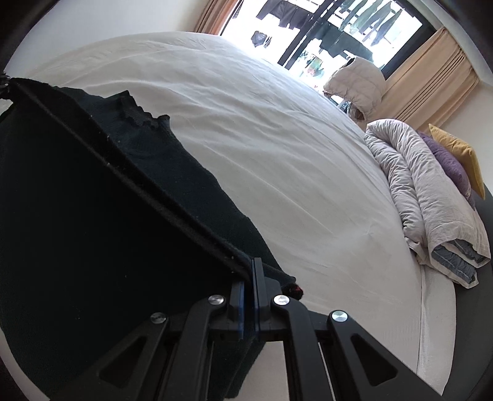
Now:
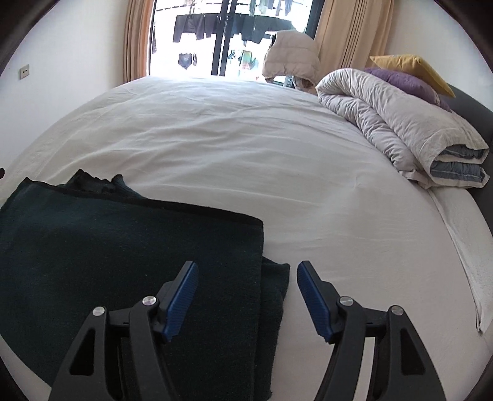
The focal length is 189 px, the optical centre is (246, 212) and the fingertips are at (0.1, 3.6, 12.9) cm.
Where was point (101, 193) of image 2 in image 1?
[141, 125]
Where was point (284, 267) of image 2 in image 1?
[290, 278]
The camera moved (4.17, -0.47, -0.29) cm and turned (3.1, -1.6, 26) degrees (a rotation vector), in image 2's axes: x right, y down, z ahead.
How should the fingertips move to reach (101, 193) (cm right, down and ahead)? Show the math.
In image 1: (141, 125)
Lens distortion: too large to triangulate
Depth ≈ 19.9 cm
Right of the camera ≈ -19.7 cm
Down from the camera ≈ -2.6 cm
Offset = (right, down, depth) − fingertips = (-19.7, -2.6, 19.9) − (0.1, 3.6, 12.9) = (-19.8, -6.2, 7.0) cm
Between the fingers? no
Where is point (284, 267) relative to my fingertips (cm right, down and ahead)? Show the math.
In image 1: (290, 278)
Lens distortion: too large to triangulate
Depth ≈ 18.7 cm
Right of the camera ≈ 3.9 cm
Down from the camera ≈ 5.6 cm
Offset = (right, down, depth) − fingertips = (3.9, 5.6, 18.7) − (0.1, 3.6, 12.9) = (3.8, 2.0, 5.8) cm
Between the fingers? no
